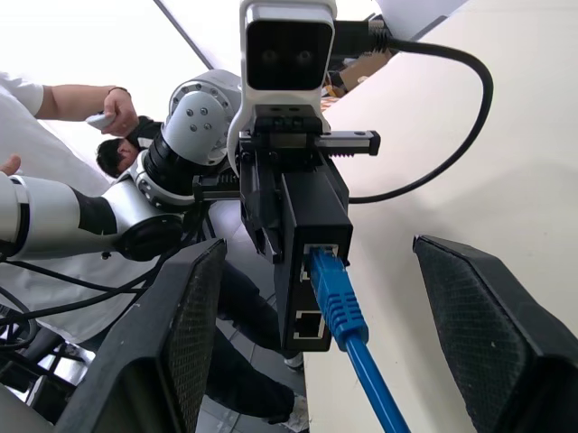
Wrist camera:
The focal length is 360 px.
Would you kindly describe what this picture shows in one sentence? A robot arm's gripper holds a black box with a blue cable plugged into it beside a pale table, while people are partly visible in the background.
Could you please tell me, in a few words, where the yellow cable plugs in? The cable is actually blue; it plugs into the black box.
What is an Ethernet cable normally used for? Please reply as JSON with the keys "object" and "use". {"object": "Ethernet cable", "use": "connecting devices to a wired network"}
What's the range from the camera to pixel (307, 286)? The z-distance from the camera to pixel (307, 286) is 140 mm.
